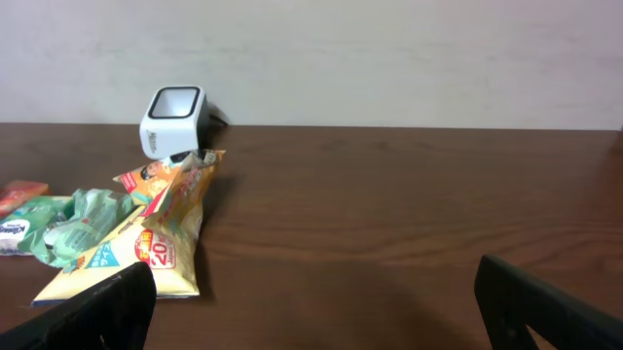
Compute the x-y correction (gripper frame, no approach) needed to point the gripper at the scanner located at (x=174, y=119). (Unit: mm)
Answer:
left 206, then down 52
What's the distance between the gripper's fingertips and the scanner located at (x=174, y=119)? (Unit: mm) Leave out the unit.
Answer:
449
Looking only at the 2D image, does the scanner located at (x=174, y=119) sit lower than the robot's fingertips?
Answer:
no
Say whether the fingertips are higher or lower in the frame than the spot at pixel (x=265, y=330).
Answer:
higher
